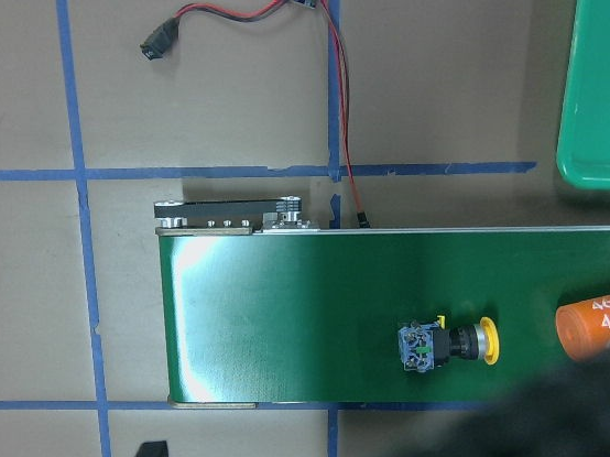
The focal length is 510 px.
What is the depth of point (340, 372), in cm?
44.1
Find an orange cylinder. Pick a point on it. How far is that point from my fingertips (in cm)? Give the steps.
Where the fingertips would meet: at (319, 449), depth ≈ 16.0 cm
Orange cylinder: at (592, 325), depth ≈ 39.8 cm
Ahead = object depth - fingertip depth = 39.8 - 16.0 = 23.8 cm
Right of the fingertips ≈ 23.3 cm
Down from the fingertips ≈ -1.1 cm
Straight-line distance = √(ahead² + right² + down²) = √(23.8² + 23.3² + (-1.1)²) = 33.3 cm
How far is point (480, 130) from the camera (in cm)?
46.5
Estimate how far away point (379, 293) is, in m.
0.426
